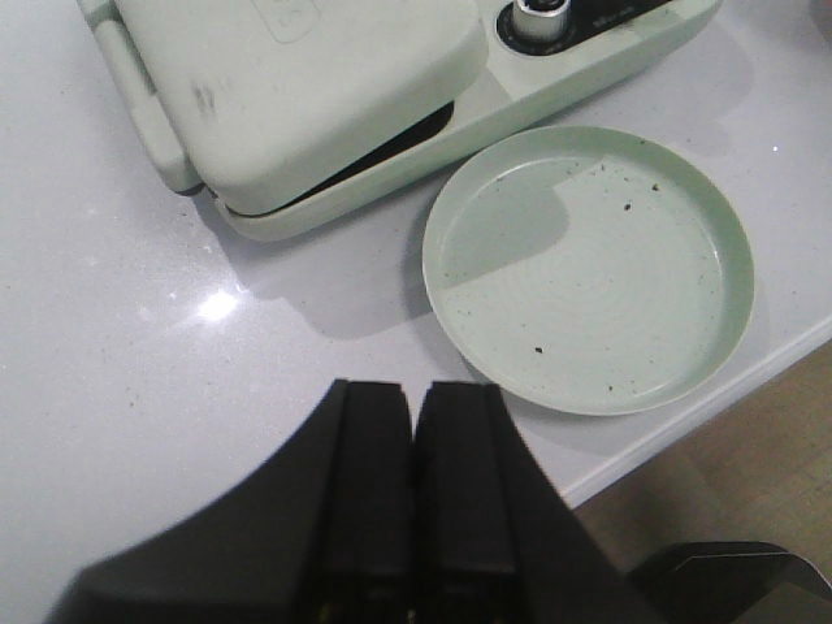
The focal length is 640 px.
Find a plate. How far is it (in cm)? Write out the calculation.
Position in the image: (588, 265)
Opposite edges: (424, 271), (753, 271)
Apparent size = 753 - 424 = 329 px
Actual size ≈ 18.2 cm
Distance = focal length · actual size / apparent size = 640 · 18.2 / 329 = 35.4 cm
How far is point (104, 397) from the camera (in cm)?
36.0
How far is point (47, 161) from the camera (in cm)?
43.7
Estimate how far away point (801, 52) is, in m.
0.448
